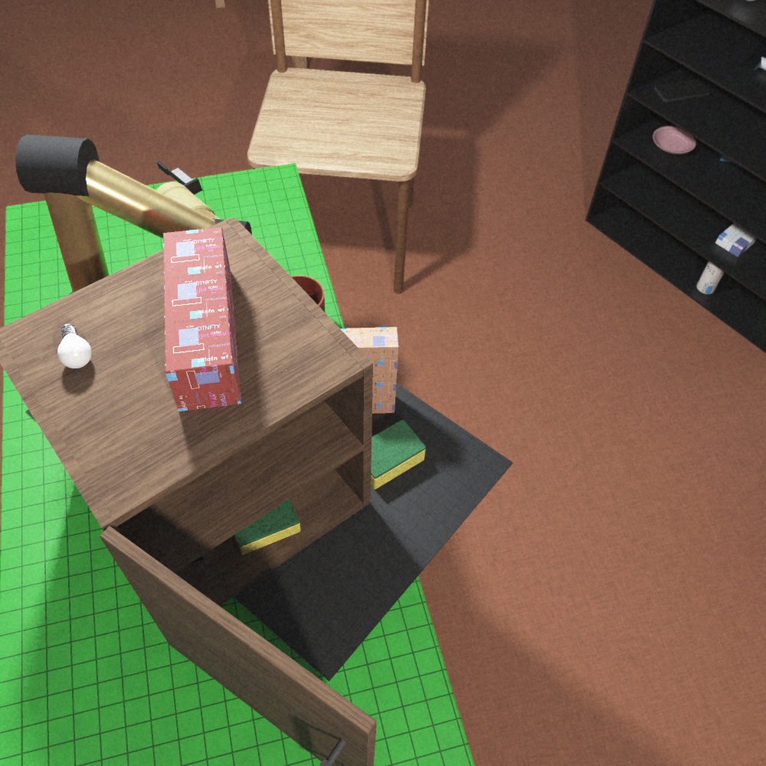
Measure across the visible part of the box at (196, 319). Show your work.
True size ≈ 7.4 cm
Edge pixels: (164, 322), (234, 316)
Size in the image = sqrt((234 - 164)^2 + (322 - 316)^2) = 70 px
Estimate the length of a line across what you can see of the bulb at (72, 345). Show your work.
True size ≈ 3.3 cm
Edge pixels: (59, 357), (82, 338)
Size in the image = sqrt((82 - 59)^2 + (357 - 338)^2) = 30 px
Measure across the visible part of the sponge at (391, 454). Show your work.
True size ≈ 7.2 cm
Edge pixels: (378, 432), (402, 472)
Size in the image = sqrt((402 - 378)^2 + (472 - 432)^2) = 47 px
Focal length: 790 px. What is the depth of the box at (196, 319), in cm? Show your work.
Depth = focal length * true size / size in the image = 790 * 7.4 / 70 = 83.5 cm
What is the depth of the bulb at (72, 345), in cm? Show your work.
Depth = focal length * true size / size in the image = 790 * 3.3 / 30 = 86.9 cm
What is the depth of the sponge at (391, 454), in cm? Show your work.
Depth = focal length * true size / size in the image = 790 * 7.2 / 47 = 121.0 cm
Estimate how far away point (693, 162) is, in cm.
226.8
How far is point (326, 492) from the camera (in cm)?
121.7
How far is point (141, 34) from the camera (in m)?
3.141
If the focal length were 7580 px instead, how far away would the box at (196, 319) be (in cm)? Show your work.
Depth = focal length * true size / size in the image = 7580 * 7.4 / 70 = 801.3 cm
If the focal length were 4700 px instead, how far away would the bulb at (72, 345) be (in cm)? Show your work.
Depth = focal length * true size / size in the image = 4700 * 3.3 / 30 = 517.0 cm
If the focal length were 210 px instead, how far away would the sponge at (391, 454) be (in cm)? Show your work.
Depth = focal length * true size / size in the image = 210 * 7.2 / 47 = 32.2 cm
